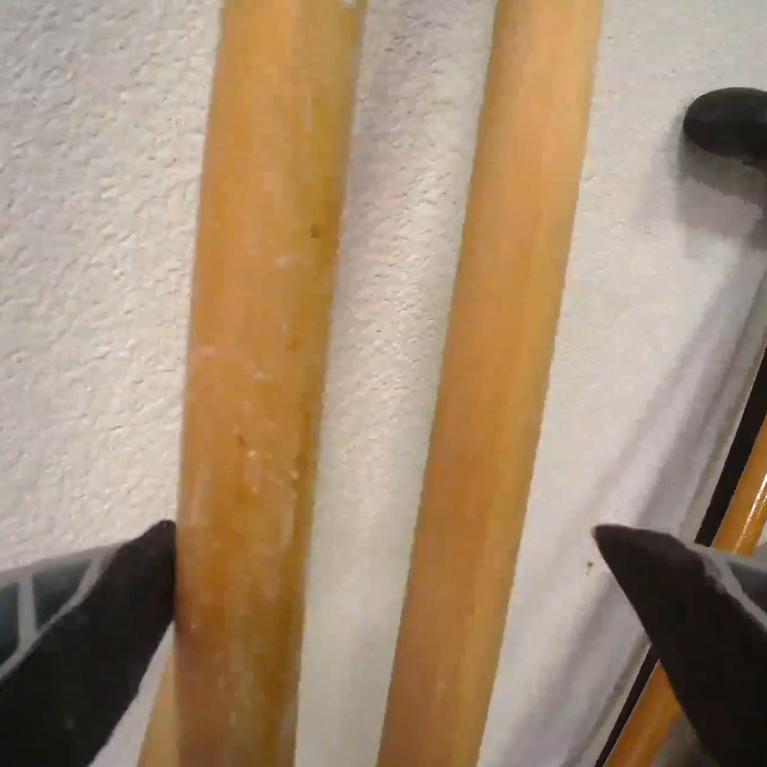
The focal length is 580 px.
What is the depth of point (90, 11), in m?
0.136
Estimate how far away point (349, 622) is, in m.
0.293
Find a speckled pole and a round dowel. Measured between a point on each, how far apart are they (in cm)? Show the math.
Speckled pole: pixel (255, 370), depth: about 8.4 cm
Round dowel: pixel (479, 370), depth: about 15.1 cm
Difference in the image plane: about 4.0 cm
Depth difference = 15.1 - 8.4 = 6.7 cm
Straight-line distance = sqrt(difference in the image plane^2 + depth difference^2) = sqrt(4.0^2 + 6.7^2) = 7.8 cm
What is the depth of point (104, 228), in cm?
16.0
